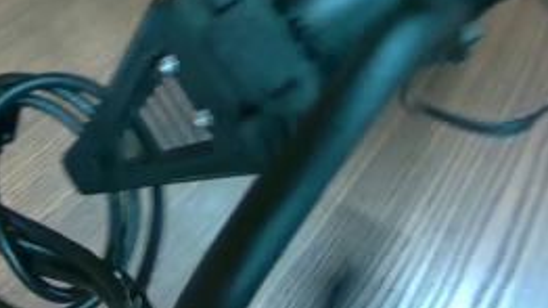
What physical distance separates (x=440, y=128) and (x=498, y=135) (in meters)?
0.07

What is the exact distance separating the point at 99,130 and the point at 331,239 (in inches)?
10.12

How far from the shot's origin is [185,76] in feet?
0.69

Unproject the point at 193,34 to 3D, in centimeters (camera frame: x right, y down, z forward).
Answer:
(-2.4, -3.6, 20.0)

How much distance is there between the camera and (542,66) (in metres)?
0.69

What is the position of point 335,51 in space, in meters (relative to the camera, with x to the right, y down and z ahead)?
(0.017, -0.030, 0.200)

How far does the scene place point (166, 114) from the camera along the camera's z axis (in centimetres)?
22.7

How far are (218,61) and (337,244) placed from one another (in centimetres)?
28.8

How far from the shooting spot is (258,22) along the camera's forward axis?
18.8cm

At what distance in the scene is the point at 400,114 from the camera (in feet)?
1.82

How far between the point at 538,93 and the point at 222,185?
36.6 centimetres

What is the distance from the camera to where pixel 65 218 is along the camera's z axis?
0.37 meters

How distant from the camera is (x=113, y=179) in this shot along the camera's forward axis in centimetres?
24.0

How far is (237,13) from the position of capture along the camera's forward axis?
0.622 ft

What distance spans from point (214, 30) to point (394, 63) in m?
0.13

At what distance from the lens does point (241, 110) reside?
0.658 ft

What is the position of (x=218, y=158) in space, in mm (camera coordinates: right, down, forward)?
(-18, 1, 216)

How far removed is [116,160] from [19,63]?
189 mm
